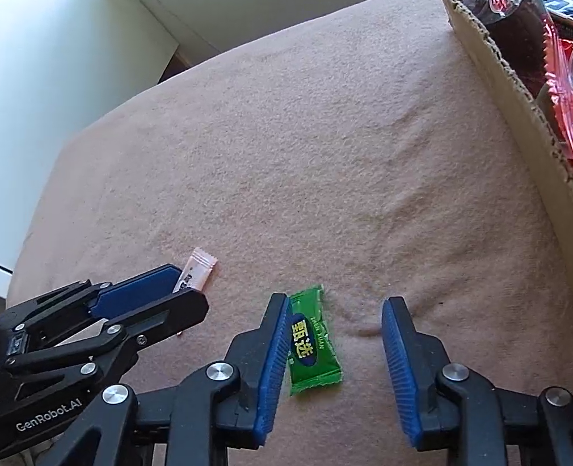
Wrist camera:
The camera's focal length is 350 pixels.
From the viewpoint of this shot, is the blanket at (332, 143) under 3 in away? Answer yes or no. Answer: no
Calculate the distance from the pink candy at (197, 271) to the green candy at (312, 341). [inches] Use a full sentence. Answer: The pink candy at (197, 271) and the green candy at (312, 341) sit about 3.5 in from each other.
How much further away from here is the pink candy at (197, 271) than the green candy at (312, 341)? [inches] Use a full sentence. Answer: The range offset of the pink candy at (197, 271) beyond the green candy at (312, 341) is 2.3 in.
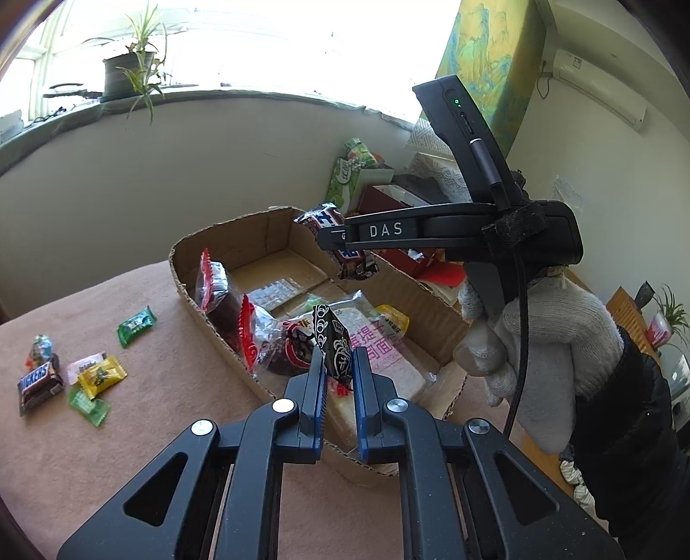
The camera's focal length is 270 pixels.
From the viewpoint of this shot, is the cardboard box at (276, 228) under 10 in away? Answer yes or no. Answer: no
Calculate the distance from the cardboard box at (276, 228) to the spot at pixel (479, 423). [inches] Use a full sentence. Answer: The cardboard box at (276, 228) and the spot at pixel (479, 423) sit about 11.6 in from each other.
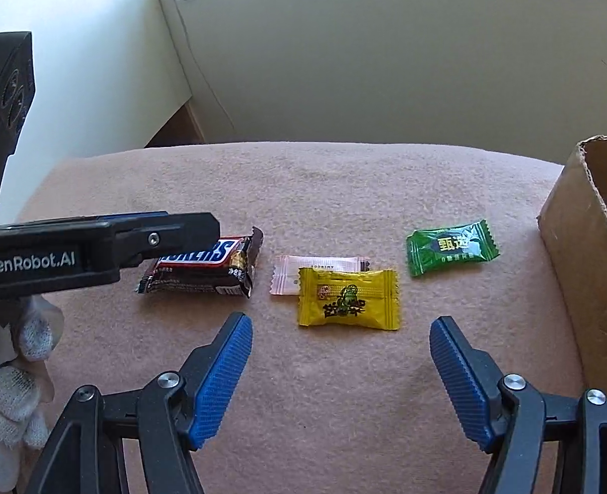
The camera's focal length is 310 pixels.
From the viewpoint of this shot, is the pink-white candy at (316, 268) under 10 in away? Answer yes or no. Answer: yes
Calculate the distance from the yellow candy at (347, 299) to the pink-white candy at (316, 268). [inches] Use a full sentence. Answer: The yellow candy at (347, 299) and the pink-white candy at (316, 268) sit about 0.9 in from each other.
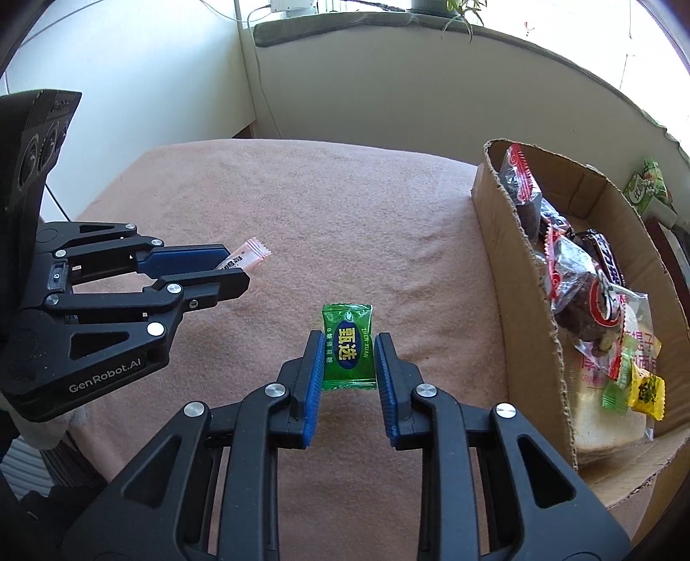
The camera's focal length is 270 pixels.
From the viewpoint of this shot, is the green wrapped candy at (347, 345) under 12 in away? Answer yes or no. Answer: yes
Calculate the distance from the spot at pixel (262, 389) to the green wrapped candy at (347, 345). [inches] Use a full sentence. Answer: The spot at pixel (262, 389) and the green wrapped candy at (347, 345) sit about 2.0 in from each other.
